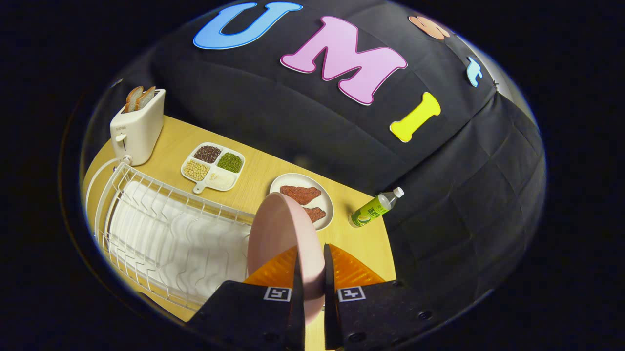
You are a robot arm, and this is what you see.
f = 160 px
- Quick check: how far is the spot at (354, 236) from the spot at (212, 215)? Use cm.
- 42 cm
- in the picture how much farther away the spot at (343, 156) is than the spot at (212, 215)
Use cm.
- 38 cm
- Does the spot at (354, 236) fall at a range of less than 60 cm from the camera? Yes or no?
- yes
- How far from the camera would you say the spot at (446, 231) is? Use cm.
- 62 cm
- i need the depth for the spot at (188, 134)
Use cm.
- 40 cm
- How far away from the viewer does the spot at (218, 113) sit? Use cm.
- 43 cm
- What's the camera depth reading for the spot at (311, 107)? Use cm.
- 48 cm
